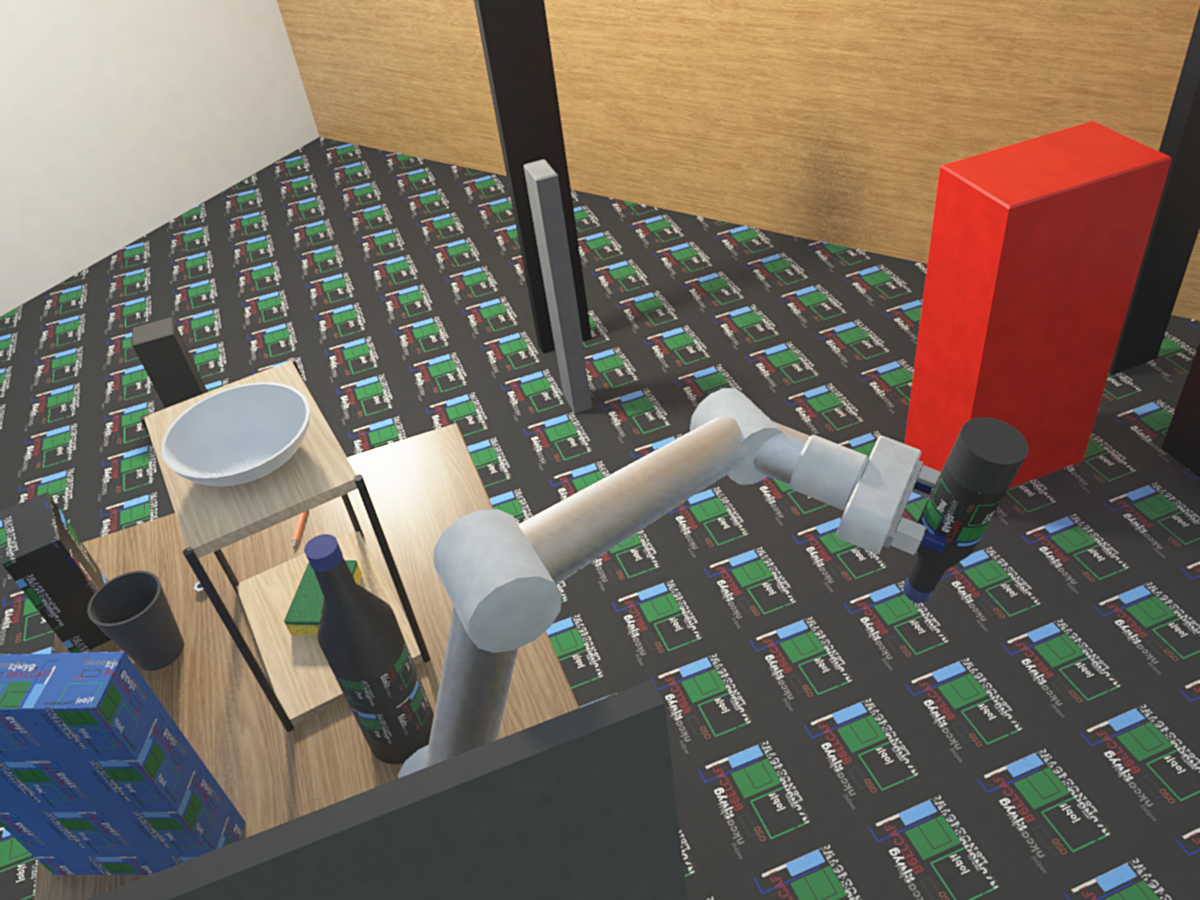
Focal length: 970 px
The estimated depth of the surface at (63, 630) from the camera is 117 centimeters.
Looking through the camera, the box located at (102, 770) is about 83 centimeters away.
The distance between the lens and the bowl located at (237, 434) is 101 centimeters.
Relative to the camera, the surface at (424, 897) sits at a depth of 66 centimeters.
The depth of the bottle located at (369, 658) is 92 centimeters.
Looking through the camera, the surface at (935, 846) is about 176 centimeters away.
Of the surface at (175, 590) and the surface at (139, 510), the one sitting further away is the surface at (139, 510).
